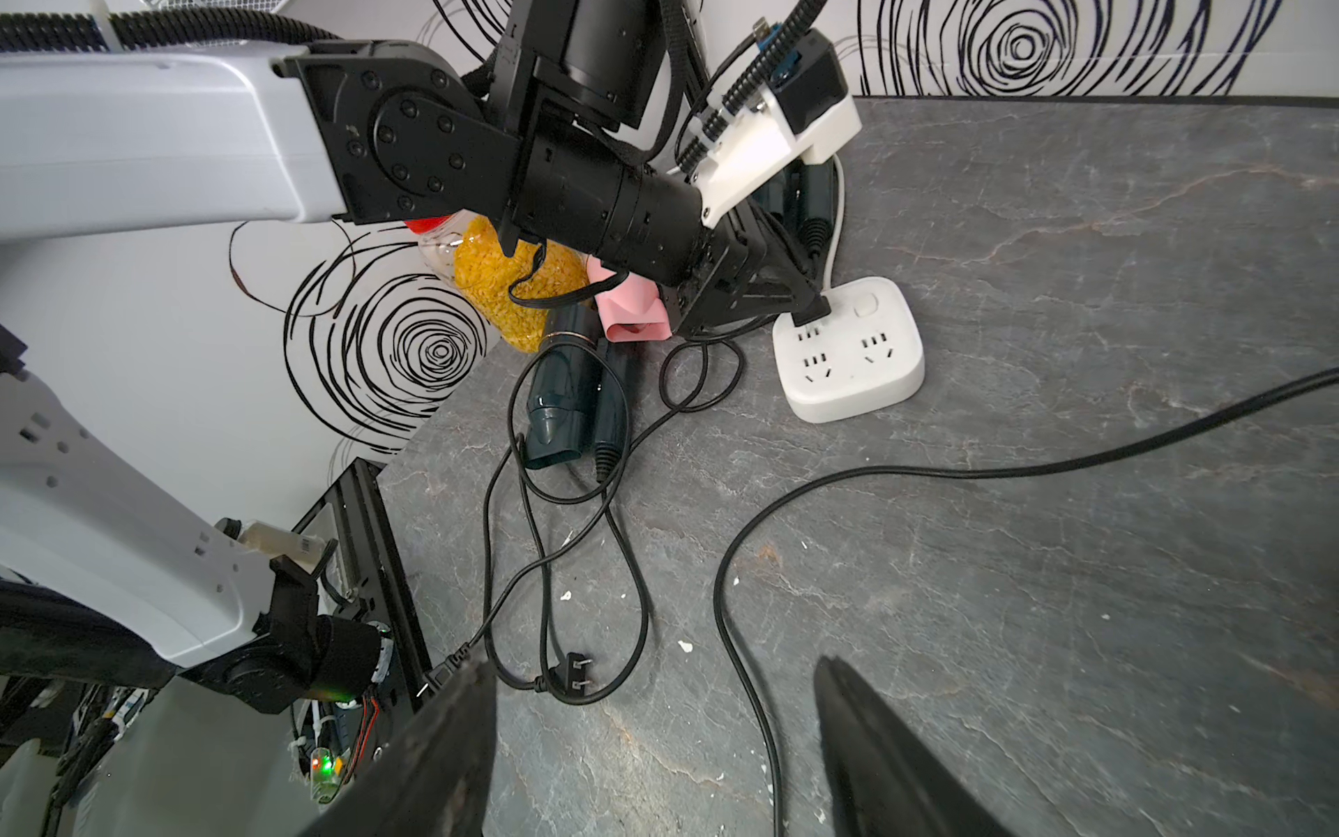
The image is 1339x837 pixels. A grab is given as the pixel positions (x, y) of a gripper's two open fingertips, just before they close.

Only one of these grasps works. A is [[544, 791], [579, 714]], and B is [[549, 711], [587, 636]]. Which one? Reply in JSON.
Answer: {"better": "B", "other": "finger_hits_object"}

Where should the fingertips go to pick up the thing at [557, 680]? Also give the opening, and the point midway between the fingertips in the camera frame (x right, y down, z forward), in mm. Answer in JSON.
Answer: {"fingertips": [[534, 683], [600, 670]], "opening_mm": 60, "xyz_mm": [-67, 181, 349]}

